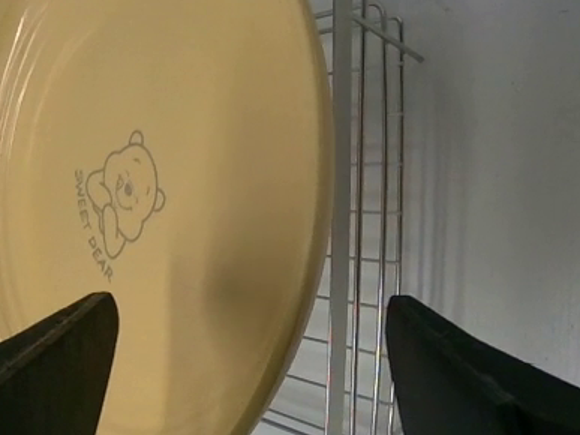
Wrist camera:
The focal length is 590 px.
Prompt: Looking at this photo, would you say point [327, 101] is nearer to the camera than point [132, 366]?
Response: Yep

Prompt: the depth at point [246, 14]? I need it in centimetres. Tell me briefly.
Response: Close to 15.1 cm.

Prompt: Is point [221, 182] more remote from the camera than point [75, 237]?
Response: Nope

Prompt: What depth would a depth sensor at the camera report for point [547, 144]? I need it in centimetres. Tell me briefly.
Response: 32.0 cm from the camera.

Prompt: Depth of point [257, 72] from the viewer? I need it in centimetres. Tell me briefly.
Response: That's 14.7 cm.

